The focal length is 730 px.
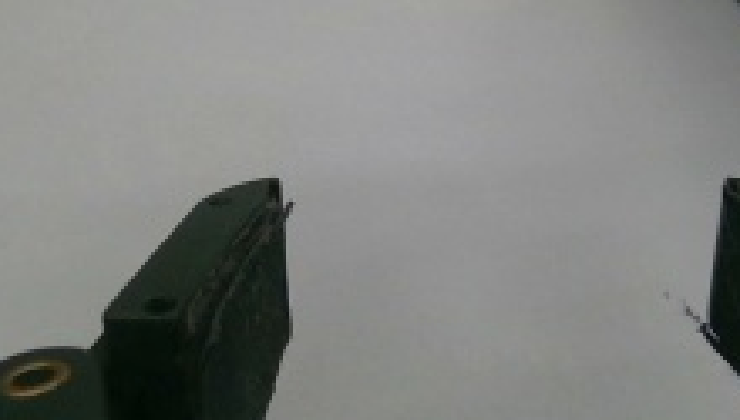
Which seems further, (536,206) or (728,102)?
(728,102)

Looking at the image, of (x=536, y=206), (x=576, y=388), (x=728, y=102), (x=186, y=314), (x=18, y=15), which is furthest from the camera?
(x=18, y=15)

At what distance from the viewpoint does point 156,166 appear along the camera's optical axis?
0.626 ft

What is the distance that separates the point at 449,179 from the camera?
0.621 ft

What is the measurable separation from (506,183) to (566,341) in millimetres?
48

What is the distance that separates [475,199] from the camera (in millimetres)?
185

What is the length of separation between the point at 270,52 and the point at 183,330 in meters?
0.164

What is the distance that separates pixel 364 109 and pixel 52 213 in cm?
8.4

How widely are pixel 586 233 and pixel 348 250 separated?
0.194 ft

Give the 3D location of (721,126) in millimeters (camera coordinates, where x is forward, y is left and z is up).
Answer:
(205, -103, 24)

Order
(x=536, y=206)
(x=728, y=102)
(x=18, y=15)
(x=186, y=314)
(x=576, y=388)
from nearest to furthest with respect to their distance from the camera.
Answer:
(x=186, y=314)
(x=576, y=388)
(x=536, y=206)
(x=728, y=102)
(x=18, y=15)

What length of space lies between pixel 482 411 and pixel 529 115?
0.092 m

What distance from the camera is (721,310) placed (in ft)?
0.329

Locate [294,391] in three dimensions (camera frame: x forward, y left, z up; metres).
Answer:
(0.151, 0.015, -0.037)

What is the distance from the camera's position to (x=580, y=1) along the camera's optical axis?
0.245 m

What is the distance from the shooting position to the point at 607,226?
180 mm

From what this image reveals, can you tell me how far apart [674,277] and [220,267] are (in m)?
0.127

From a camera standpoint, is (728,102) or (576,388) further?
(728,102)

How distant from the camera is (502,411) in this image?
0.148 m

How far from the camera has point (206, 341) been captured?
73mm

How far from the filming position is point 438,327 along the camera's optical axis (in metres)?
0.160

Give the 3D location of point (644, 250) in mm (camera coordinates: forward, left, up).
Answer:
(175, -67, -10)

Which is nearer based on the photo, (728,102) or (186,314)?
(186,314)
